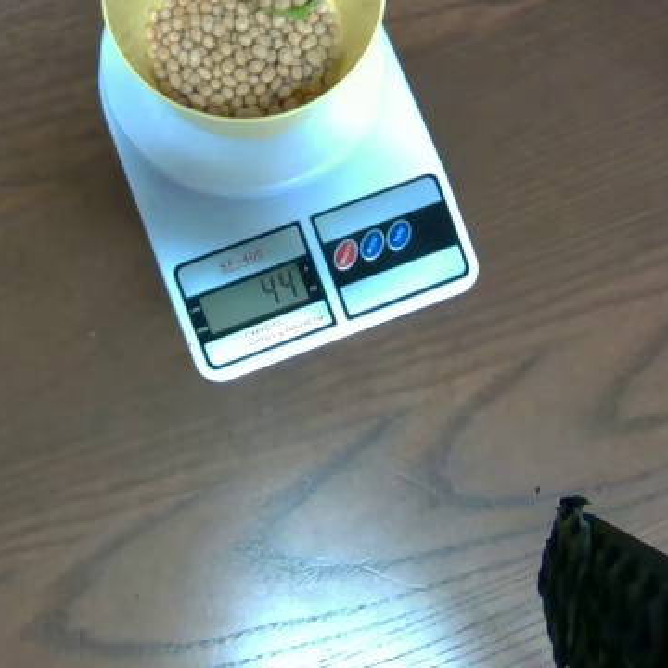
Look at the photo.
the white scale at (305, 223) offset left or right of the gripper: right: 0.9 in
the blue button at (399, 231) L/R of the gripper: right
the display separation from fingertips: 8.4 in
